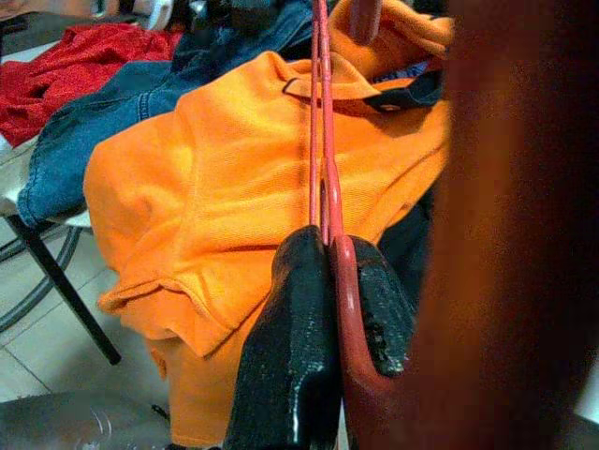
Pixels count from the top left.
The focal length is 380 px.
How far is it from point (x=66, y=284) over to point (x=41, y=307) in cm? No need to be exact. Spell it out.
thirty-seven centimetres
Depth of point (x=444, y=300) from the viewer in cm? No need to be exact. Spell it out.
five centimetres
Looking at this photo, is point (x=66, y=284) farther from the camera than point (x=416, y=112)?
yep
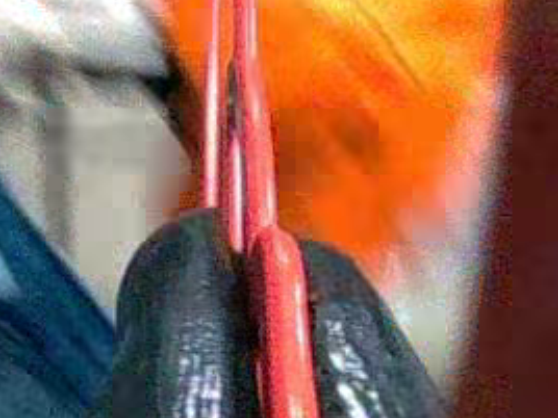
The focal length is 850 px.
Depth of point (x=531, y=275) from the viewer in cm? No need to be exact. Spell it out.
six centimetres
